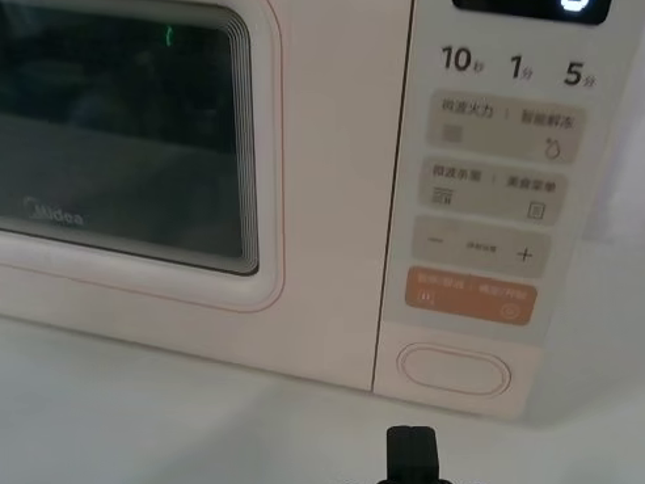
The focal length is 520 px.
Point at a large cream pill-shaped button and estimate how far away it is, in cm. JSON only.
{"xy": [433, 366], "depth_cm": 26.2}
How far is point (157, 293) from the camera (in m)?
0.275
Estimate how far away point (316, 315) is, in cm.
26.1
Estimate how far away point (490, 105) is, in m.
0.192
